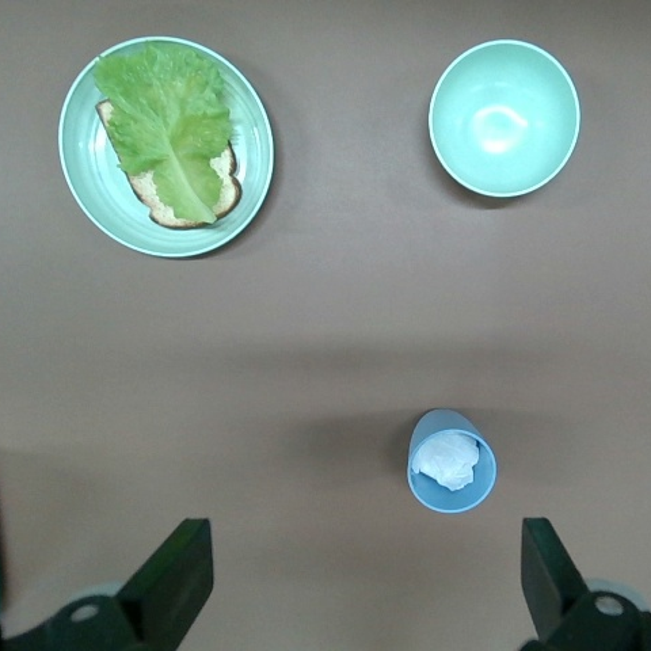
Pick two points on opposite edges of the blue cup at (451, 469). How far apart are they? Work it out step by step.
Physical size ≈ 9.9 cm
Edges: (451, 411), (451, 513)
Size in the image = 513 - 411 = 102 px
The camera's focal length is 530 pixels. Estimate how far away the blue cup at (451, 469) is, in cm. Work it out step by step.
Distance = focal length · physical size / size in the image = 530 · 9.9 / 102 = 51.4 cm
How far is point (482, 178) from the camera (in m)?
0.51
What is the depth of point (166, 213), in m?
0.50
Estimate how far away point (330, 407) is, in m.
0.56
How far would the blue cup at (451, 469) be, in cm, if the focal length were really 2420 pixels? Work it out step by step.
Distance = focal length · physical size / size in the image = 2420 · 9.9 / 102 = 234.9 cm
